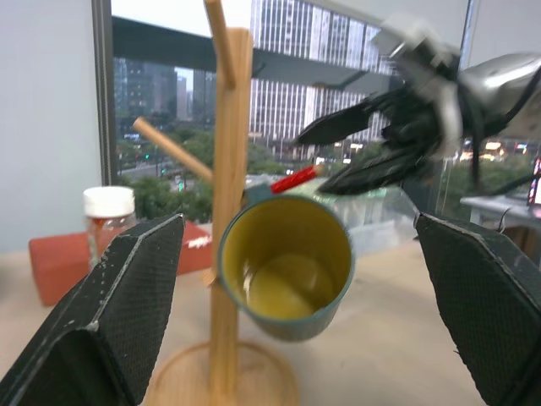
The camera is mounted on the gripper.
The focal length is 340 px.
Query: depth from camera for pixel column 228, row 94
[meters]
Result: Roughly 0.213 m.
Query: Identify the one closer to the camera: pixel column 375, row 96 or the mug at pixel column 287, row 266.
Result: The mug at pixel column 287, row 266.
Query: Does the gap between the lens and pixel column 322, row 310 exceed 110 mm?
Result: Yes.
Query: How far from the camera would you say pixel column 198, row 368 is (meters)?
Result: Roughly 0.279 m.
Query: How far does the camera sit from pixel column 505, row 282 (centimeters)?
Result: Roughly 6.3 cm.
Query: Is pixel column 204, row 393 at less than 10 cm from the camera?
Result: No.
